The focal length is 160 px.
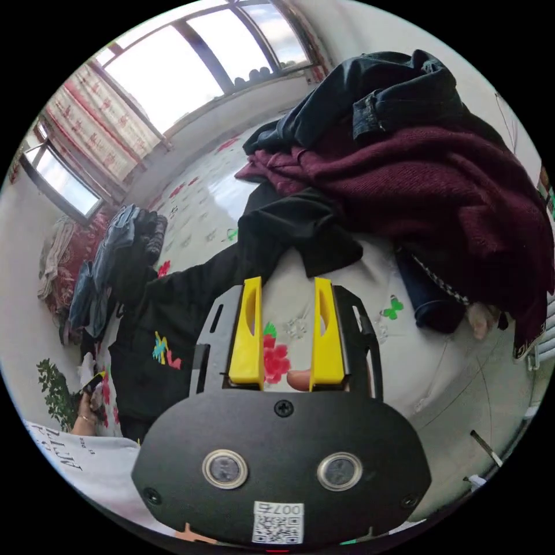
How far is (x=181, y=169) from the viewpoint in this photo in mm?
1298

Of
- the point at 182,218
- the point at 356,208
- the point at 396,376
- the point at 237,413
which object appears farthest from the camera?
the point at 182,218

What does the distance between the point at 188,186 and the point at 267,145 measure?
0.72 meters

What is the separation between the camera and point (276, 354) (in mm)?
256

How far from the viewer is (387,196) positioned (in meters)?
0.17

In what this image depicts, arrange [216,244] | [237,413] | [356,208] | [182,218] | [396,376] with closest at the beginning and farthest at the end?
1. [237,413]
2. [396,376]
3. [356,208]
4. [216,244]
5. [182,218]

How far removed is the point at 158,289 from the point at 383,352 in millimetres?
526

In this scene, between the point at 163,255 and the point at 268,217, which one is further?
the point at 163,255

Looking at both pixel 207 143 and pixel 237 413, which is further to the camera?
pixel 207 143

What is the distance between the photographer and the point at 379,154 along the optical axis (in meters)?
0.16

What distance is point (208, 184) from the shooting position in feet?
2.32

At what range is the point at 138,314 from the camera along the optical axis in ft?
1.44

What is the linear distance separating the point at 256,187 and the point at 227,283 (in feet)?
1.23

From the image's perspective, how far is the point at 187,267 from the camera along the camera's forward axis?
45.4 cm

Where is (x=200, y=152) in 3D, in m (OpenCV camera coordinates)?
(-0.784, -1.355, 1.271)

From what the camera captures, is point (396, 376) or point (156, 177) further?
point (156, 177)

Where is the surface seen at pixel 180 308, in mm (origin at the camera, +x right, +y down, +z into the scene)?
(-228, 61, 349)

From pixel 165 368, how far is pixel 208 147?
75.48 inches

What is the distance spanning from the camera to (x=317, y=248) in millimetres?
274

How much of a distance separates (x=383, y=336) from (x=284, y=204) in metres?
0.29

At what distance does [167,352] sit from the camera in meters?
0.34

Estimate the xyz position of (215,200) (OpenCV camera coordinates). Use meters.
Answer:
(-0.243, -0.328, 0.579)

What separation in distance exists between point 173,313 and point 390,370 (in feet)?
1.50
